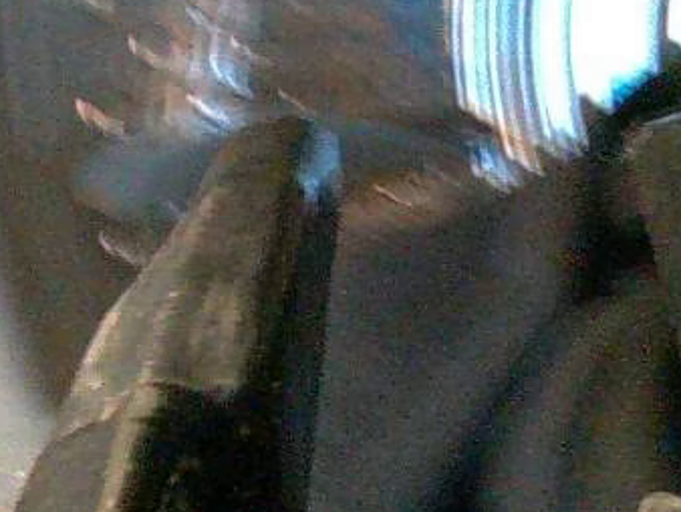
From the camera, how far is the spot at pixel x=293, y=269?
Roughly 3 inches
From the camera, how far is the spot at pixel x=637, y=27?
Roughly 20 inches
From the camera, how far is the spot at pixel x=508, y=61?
Roughly 21 inches
